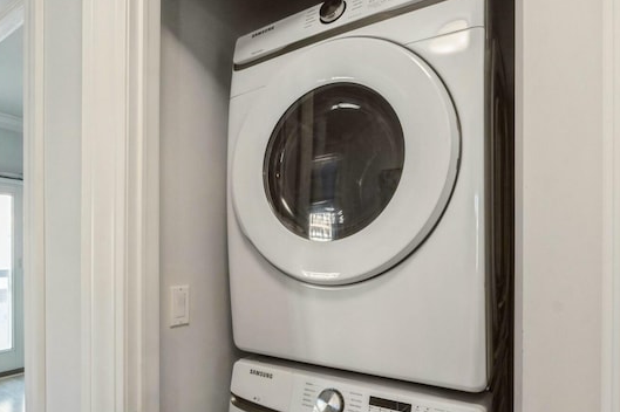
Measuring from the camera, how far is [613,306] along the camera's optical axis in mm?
383

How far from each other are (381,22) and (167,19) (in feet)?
1.81

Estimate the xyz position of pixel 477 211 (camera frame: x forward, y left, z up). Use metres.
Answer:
(0.69, -0.29, -0.01)

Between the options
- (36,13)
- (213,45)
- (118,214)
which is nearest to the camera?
(118,214)

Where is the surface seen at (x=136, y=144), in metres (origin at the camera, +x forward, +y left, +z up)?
(0.80, 0.37, 0.13)

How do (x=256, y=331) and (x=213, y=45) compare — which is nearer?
(x=256, y=331)

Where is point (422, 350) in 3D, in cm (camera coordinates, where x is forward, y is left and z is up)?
(73, -21, -27)

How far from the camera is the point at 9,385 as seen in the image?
3.62 m

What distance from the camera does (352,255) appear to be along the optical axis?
0.79 meters

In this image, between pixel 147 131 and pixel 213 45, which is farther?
pixel 213 45

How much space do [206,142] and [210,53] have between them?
268 mm

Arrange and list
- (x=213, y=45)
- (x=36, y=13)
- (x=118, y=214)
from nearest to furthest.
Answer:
(x=118, y=214)
(x=36, y=13)
(x=213, y=45)

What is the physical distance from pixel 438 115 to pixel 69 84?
82 cm

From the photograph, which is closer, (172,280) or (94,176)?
(94,176)

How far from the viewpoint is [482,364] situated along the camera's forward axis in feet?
2.25

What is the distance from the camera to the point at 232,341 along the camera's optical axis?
45.6 inches

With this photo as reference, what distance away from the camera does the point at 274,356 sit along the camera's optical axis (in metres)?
0.92

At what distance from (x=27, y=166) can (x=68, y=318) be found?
0.40 m

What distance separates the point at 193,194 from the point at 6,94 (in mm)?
3240

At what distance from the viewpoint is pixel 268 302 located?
92 cm

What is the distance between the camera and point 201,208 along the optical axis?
1.05 m

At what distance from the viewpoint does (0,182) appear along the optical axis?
378 cm

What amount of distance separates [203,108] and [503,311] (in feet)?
3.03
